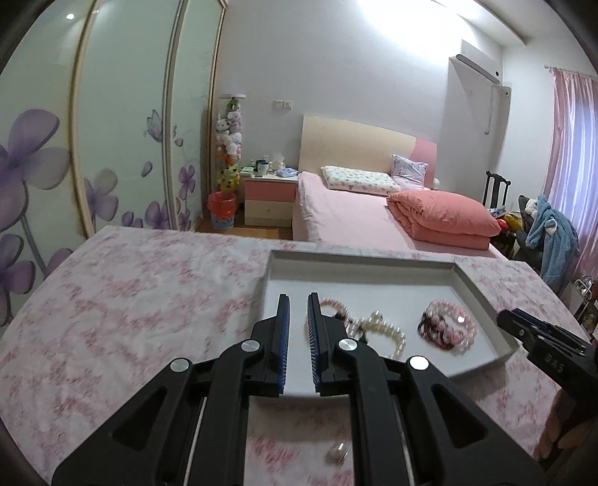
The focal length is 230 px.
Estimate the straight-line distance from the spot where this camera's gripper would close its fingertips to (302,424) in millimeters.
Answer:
119

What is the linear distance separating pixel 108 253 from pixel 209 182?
6.522 feet

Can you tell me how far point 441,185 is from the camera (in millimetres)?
2327

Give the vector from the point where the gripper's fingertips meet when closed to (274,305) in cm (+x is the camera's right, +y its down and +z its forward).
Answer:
(-2.8, 4.2, 14.3)

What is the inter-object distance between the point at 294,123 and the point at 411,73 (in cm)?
141.8

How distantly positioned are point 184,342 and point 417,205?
1.325 m

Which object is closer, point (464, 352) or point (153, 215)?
point (464, 352)

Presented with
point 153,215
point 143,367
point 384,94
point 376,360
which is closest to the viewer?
point 376,360

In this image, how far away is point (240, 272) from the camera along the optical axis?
1.062 ft

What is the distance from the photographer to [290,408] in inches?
6.39

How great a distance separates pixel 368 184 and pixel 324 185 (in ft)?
1.206

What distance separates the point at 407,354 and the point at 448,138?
9.150 feet

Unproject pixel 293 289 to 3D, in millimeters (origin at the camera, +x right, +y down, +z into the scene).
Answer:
(-7, 62, 305)

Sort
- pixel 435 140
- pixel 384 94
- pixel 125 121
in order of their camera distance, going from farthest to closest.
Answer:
pixel 435 140 > pixel 384 94 > pixel 125 121

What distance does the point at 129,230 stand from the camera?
38.7 cm

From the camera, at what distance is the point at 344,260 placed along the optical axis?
13.18 inches

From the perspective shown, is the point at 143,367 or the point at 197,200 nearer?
the point at 143,367

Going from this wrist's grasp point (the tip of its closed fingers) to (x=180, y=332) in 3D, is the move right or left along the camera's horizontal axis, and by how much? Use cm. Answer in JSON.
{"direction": "left", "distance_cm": 13.0}

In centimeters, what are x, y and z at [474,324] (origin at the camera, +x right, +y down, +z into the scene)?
(25.1, 11.7, 24.2)

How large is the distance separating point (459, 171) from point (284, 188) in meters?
2.172

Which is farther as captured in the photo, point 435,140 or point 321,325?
point 435,140

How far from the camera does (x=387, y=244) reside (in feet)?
3.718

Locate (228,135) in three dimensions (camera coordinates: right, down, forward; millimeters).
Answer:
(-619, -944, 1815)

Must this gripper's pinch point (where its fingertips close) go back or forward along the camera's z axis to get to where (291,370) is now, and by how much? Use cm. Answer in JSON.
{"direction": "forward", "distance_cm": 6.7}

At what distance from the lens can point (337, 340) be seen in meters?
0.082

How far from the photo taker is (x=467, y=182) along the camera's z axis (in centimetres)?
230.6

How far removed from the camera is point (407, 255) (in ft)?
1.391
